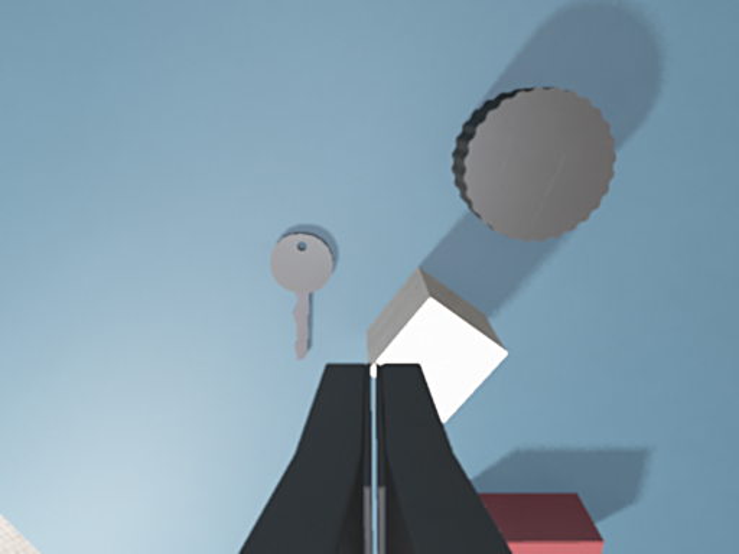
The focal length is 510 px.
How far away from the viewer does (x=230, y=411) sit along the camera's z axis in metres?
0.236

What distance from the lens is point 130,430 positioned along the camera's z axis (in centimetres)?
23.8

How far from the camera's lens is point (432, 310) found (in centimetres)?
18.2

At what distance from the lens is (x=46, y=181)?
20.1 centimetres

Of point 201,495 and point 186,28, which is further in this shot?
point 201,495

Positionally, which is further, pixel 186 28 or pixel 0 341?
pixel 0 341

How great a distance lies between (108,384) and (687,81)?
270 mm

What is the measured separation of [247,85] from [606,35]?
0.440ft

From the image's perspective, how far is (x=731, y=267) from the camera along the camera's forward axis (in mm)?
219

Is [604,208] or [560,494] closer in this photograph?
[604,208]

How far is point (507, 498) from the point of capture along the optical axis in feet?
0.821

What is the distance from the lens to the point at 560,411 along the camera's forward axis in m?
0.240

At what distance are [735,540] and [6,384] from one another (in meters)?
0.368

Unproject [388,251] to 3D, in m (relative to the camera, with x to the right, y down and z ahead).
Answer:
(0.008, -0.011, 0.213)

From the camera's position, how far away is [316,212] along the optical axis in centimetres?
20.7

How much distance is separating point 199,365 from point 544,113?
0.174 meters

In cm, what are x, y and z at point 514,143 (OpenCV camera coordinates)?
(5.0, -4.6, 17.6)
